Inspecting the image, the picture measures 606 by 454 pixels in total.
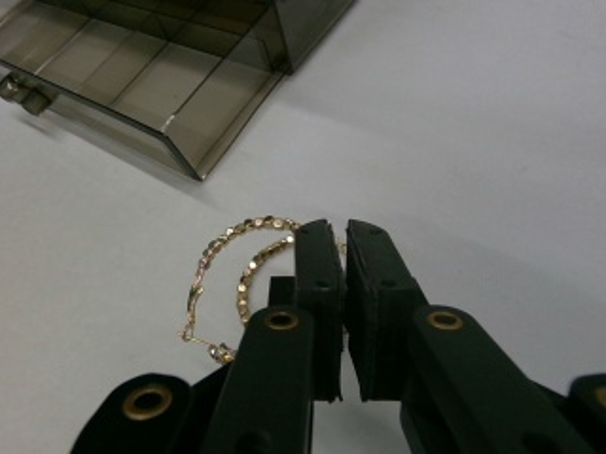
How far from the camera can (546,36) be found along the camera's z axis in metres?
0.18

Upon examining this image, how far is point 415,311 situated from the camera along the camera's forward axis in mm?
71

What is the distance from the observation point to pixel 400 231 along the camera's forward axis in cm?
14.6

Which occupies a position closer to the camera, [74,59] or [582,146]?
[582,146]

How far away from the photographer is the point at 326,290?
2.89 inches

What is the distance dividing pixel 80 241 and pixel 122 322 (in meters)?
0.05

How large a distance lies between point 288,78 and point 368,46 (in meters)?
0.04

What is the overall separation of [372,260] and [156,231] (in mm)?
112

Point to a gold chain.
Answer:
(243,286)

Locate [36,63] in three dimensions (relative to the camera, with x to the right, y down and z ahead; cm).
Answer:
(-16.1, -9.9, 24.6)

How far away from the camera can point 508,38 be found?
0.598ft

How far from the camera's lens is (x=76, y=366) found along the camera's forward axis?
144 mm

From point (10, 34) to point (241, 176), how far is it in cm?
22.2

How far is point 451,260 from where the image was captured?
137 mm

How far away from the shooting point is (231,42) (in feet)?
0.64

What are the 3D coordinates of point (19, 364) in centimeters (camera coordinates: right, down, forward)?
(-10.3, 5.0, 14.9)

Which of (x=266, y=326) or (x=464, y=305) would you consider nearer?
(x=266, y=326)
